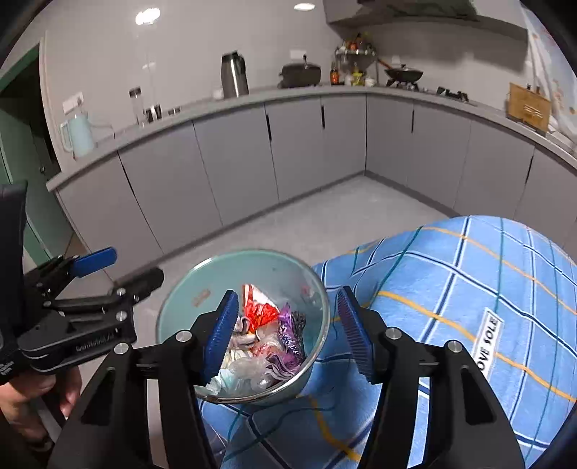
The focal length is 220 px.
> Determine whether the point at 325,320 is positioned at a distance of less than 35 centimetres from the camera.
yep
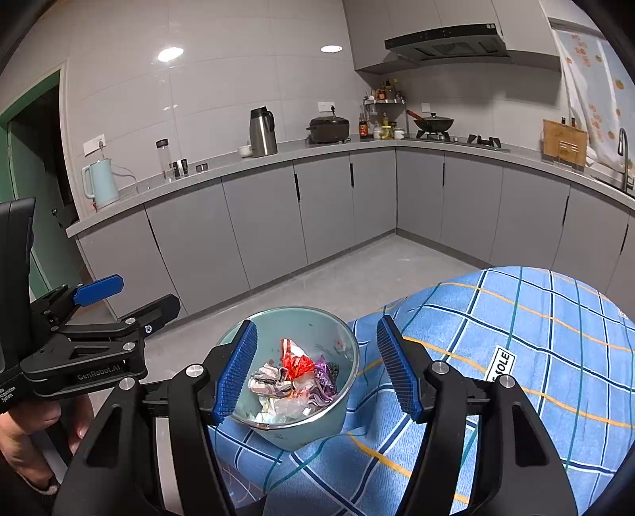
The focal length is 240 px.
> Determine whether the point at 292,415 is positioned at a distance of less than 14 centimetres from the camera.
nope
